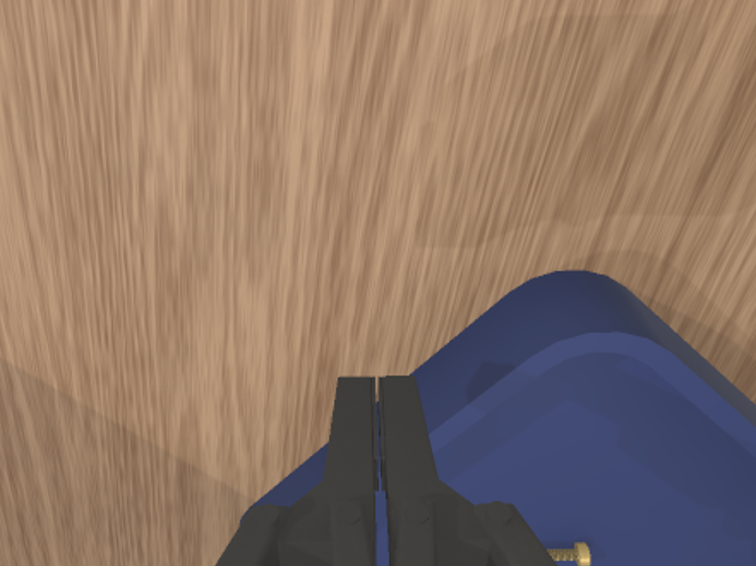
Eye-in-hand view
left or right of the gripper, the bolt?

My answer: right.

How far forward until the jaws are level with the bolt in cm?

About 5.4 centimeters along the axis.

how much do we translate the arm in the plane at right angles to the fingers to target the surface at (278,457)
Use cm.

3.9 centimeters to the left and 9.2 centimeters down, roughly.

The surface at (727,323) — left of the gripper or not?

nope

Which direction and how far sideways to align the fingertips with the surface at (143,160) in cm?

My estimate is 7.4 centimeters to the left.

In the direction the fingers point, how far is the surface at (278,457) ahead of the jaws in cm?

Roughly 6.6 centimeters ahead of the tips.

How much more must the gripper move forward for its fingers to be level with the surface at (143,160) in cm?

Approximately 6.2 centimeters.

